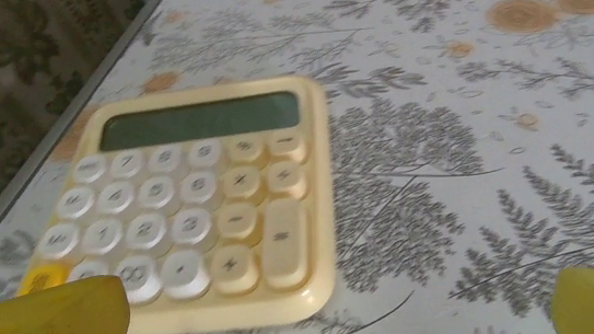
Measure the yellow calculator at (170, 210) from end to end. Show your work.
Real size: about 12.4 cm
Opposite edges: (48, 222), (332, 196)
Apparent size = sqrt((332 - 48)^2 + (222 - 196)^2) = 285 px
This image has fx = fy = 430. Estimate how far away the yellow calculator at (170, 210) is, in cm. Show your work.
Distance from the camera = focal length * real size / apparent size = 430 * 12.4 / 285 = 18.7 cm
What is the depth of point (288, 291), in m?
0.150
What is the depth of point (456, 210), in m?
0.183
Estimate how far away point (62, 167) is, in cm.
23.6
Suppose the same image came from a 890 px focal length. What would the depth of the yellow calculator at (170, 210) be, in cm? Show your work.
Distance from the camera = focal length * real size / apparent size = 890 * 12.4 / 285 = 38.7 cm
